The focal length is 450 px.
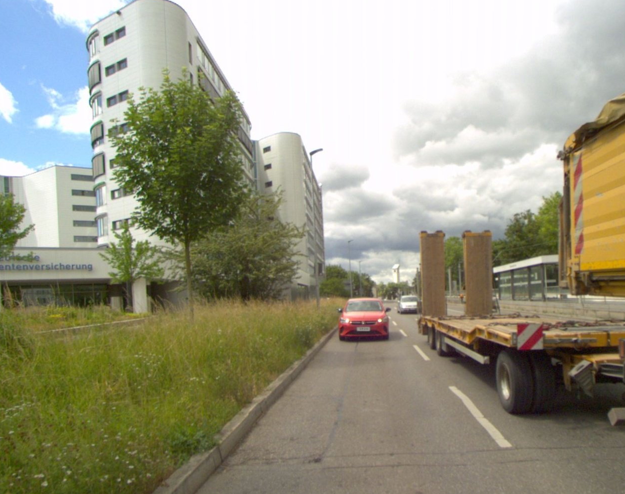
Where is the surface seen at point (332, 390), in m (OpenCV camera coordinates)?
(0.39, 2.58, 7.90)

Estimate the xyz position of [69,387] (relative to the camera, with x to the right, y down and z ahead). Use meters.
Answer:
(-2.85, 1.71, 5.69)

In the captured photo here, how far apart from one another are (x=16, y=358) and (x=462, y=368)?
25.6 feet

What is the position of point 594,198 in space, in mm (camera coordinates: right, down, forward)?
(1942, -335, 2932)

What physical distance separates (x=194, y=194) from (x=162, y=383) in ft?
23.2

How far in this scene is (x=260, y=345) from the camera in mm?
8646

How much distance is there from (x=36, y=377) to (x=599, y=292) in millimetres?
6432

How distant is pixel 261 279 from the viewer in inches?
753

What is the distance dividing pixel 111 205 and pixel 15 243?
3608 cm

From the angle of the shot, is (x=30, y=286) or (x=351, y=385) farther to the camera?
(x=30, y=286)

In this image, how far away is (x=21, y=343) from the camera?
6.46 meters

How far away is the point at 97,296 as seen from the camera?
4513 centimetres

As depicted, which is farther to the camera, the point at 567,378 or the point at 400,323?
the point at 400,323

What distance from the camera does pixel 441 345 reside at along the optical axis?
10.1 meters

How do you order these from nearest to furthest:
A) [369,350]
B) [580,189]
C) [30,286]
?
[580,189], [369,350], [30,286]

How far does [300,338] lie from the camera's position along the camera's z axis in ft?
38.2

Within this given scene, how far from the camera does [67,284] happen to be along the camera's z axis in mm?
44627

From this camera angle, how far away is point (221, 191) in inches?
456

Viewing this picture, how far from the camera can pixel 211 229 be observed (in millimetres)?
11997

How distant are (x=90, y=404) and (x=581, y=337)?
597 centimetres

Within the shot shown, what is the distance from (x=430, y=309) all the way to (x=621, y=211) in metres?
11.7

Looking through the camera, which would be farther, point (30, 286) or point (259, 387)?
point (30, 286)

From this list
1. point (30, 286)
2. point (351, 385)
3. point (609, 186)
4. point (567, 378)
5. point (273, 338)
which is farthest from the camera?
point (30, 286)
